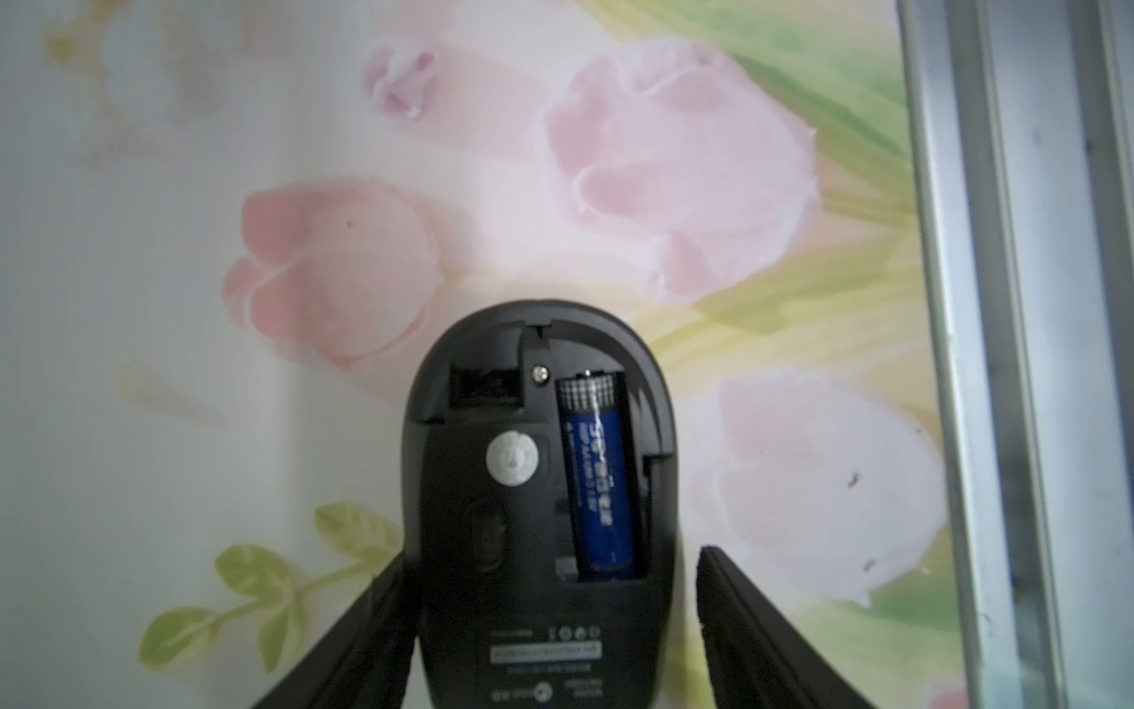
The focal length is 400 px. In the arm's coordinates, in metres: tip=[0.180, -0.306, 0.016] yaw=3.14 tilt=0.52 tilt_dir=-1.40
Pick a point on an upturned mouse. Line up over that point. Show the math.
Upturned mouse: pixel (479, 480)
Going straight down, the gripper lands at: (559, 570)
Offset right in the image: about -0.014 m
Offset up in the image: about 0.025 m
Image right, in the arm's axes = (cos(yaw), sin(yaw)) = (cos(3.14), sin(3.14)) = (-1.000, 0.002)
Image up, in the arm's axes = (-sin(yaw), cos(yaw)) = (-0.002, -1.000)
Move = offset right * image right + offset up * image up = -0.014 * (-1.000, 0.002) + 0.025 * (-0.002, -1.000) = (0.014, -0.025) m
Target = tip + move = (0.180, -0.306) + (0.014, -0.025) = (0.194, -0.331) m
Length of the move = sqrt(0.014^2 + (-0.025)^2) = 0.029 m
Lined up before moving (within 0.02 m)? 0.029 >= 0.02, so no
